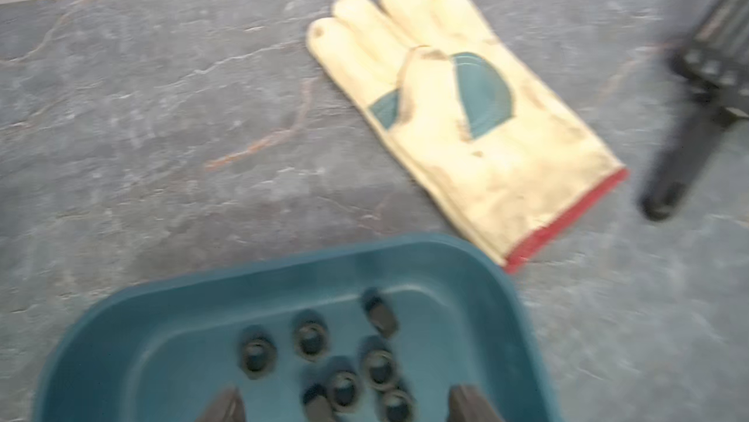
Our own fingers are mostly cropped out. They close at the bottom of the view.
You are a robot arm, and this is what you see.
- fingertip-to-black nut @ (x=256, y=354) distance (cm): 17
- remaining fingertip advance to the glove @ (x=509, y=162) (cm): 21
- L/R of the glove w.r.t. gripper: right
